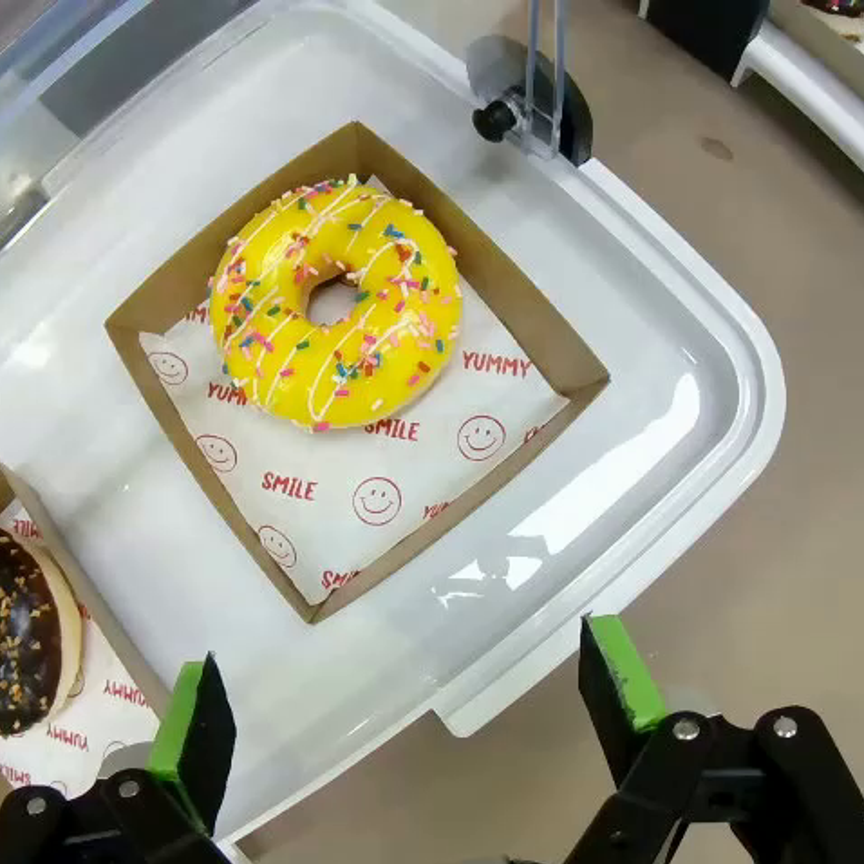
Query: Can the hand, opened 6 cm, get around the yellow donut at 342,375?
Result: nope
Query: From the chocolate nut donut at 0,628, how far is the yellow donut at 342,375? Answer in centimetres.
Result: 16.6 cm
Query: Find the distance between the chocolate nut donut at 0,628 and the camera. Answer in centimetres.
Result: 22.1 cm
